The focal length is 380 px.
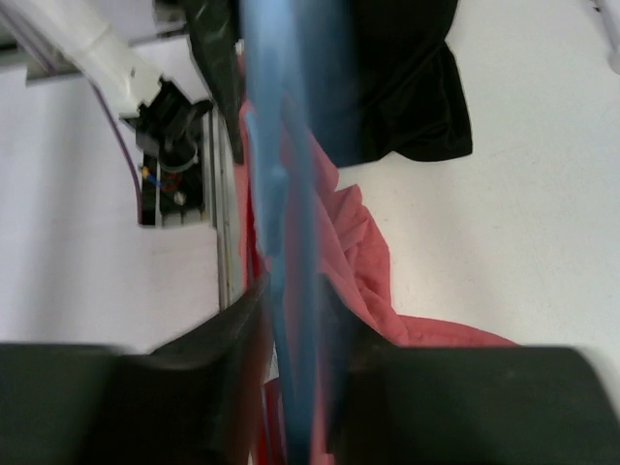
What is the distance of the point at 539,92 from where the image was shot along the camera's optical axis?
61.7 cm

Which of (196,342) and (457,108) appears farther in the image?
(457,108)

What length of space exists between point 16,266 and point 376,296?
1.777 ft

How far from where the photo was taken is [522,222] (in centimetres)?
52.8

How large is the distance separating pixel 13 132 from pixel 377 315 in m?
0.726

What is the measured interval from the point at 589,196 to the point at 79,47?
67.7cm

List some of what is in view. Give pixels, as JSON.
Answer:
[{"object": "hanger wire", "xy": [281, 194]}]

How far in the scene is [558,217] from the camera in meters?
0.526

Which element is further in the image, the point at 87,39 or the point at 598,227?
the point at 598,227

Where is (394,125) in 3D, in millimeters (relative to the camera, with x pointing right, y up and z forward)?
(128, 171, 576)

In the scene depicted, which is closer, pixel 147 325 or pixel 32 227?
pixel 147 325

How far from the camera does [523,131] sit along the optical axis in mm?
589

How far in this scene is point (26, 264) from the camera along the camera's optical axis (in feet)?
1.881

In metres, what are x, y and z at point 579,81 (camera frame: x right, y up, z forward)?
(0.444, 0.258, 0.619)

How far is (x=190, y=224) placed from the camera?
57.5cm

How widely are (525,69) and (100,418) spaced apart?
0.781 meters

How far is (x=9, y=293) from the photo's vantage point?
0.557m

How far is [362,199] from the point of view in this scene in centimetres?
56.5
